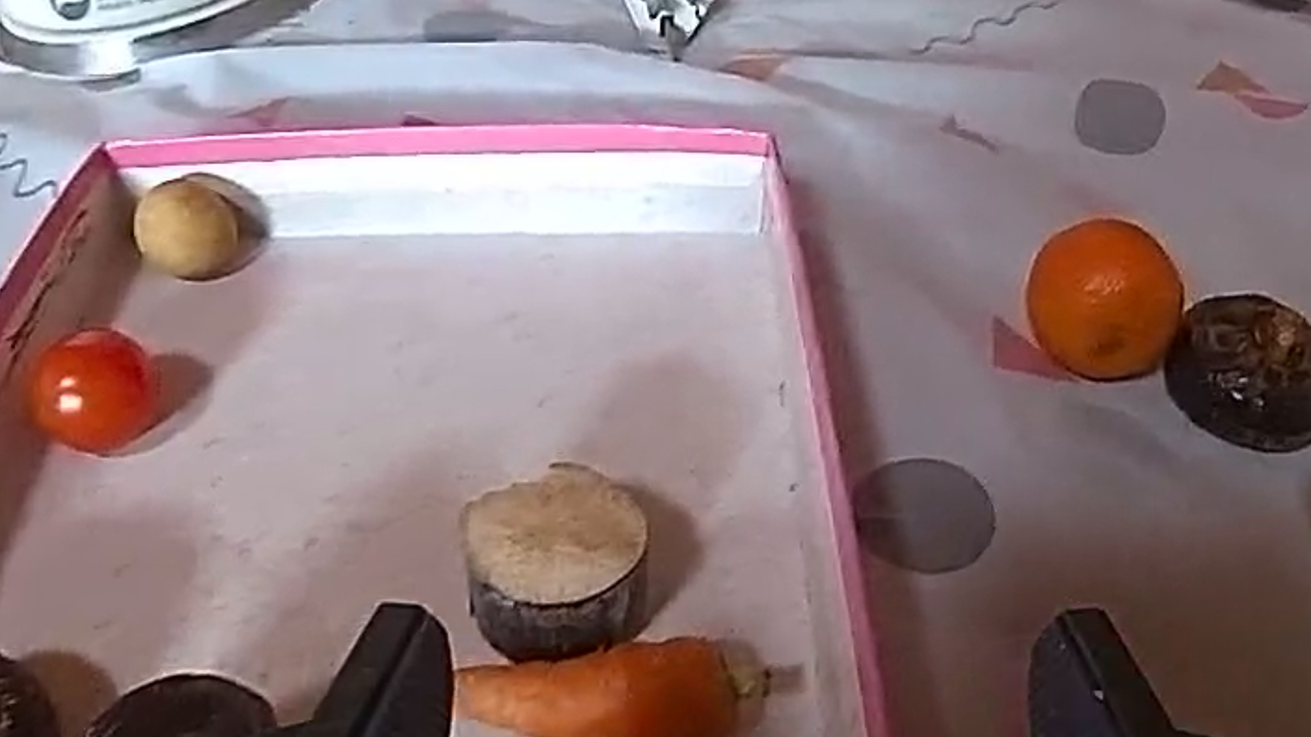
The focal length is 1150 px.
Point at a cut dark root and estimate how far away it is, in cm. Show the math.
Pixel: (556, 570)
Edge pixels: (548, 473), (570, 658)
Size in pixels = √((570 - 548)² + (658 - 473)²) = 186 px
Real size ≈ 3.3 cm
Depth = focal length · real size / size in pixels = 1150 · 3.3 / 186 = 20.4 cm
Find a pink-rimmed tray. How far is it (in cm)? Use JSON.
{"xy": [685, 389], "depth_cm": 25.5}
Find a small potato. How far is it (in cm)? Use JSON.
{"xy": [190, 229], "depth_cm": 26.5}
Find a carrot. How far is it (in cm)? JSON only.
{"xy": [618, 695], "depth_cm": 17.9}
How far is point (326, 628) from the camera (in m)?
0.202
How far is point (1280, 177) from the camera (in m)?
0.351
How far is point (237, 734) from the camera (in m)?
0.152
